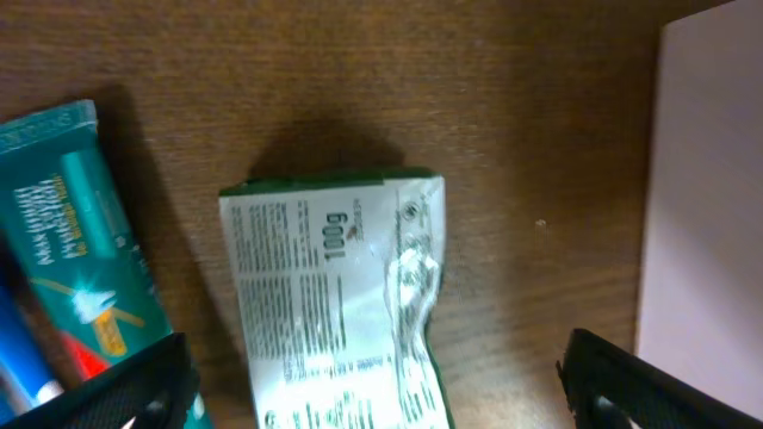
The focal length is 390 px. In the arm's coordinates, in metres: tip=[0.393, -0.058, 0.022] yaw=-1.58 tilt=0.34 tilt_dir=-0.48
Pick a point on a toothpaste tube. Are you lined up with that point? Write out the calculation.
Toothpaste tube: pixel (75, 248)
Spot straight below the gripper: (377, 345)
Error right in the picture ≈ -0.075 m
Error up in the picture ≈ 0.023 m
Picture right, in the arm's axes = (cos(yaw), sin(yaw)) = (cos(-1.58), sin(-1.58)) = (-0.009, -1.000)
Picture up, in the arm's axes = (-sin(yaw), cos(yaw)) = (1.000, -0.009)
Move = error right × picture right + error up × picture up = -0.075 × (-0.009, -1.000) + 0.023 × (1.000, -0.009) = (0.024, 0.075) m
Target = tip + move = (0.393, -0.058) + (0.024, 0.075) = (0.417, 0.017) m
Distance to move = √(0.024² + 0.075²) = 0.079 m
Lined up (within 0.02 m)? 0.079 ≥ 0.02, so no
